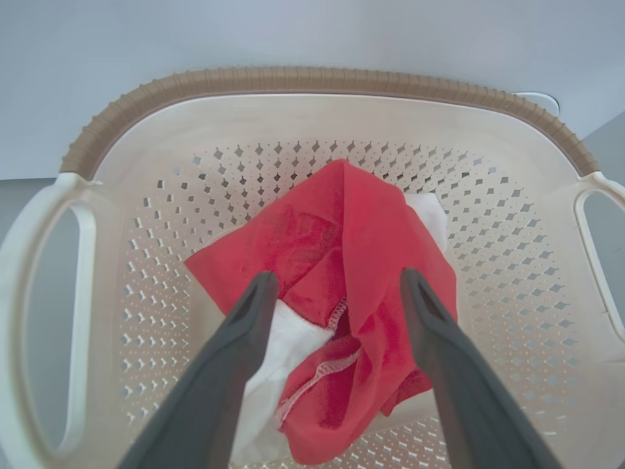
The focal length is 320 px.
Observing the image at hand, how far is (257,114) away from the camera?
209 millimetres

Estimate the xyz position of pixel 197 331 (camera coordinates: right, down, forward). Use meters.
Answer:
(-0.090, 0.076, 0.251)

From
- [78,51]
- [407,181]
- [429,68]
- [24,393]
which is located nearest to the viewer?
[24,393]

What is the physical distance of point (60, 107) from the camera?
204 mm

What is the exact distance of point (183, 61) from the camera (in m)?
0.182

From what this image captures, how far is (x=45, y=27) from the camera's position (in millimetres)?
155

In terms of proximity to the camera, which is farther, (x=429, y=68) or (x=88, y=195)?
(x=429, y=68)

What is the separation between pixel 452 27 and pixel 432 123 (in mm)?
61

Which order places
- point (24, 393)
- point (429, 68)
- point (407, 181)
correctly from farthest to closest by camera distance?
point (407, 181) > point (429, 68) > point (24, 393)

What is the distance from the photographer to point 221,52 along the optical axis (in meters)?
0.179

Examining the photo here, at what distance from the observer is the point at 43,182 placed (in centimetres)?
27.5

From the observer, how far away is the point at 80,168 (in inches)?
6.63

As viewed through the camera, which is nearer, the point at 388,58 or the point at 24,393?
the point at 24,393

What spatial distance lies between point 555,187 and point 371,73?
0.136 m

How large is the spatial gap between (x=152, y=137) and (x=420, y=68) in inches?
6.76

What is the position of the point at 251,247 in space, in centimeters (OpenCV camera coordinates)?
(-2.8, 0.6, 15.0)

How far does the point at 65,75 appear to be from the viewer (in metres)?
0.182

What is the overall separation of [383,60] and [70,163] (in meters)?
0.181

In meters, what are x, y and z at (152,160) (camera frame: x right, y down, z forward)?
(-0.100, -0.046, 0.207)

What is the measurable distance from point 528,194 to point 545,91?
0.318ft

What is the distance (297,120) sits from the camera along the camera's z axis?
8.53 inches

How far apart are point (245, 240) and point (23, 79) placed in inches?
6.19
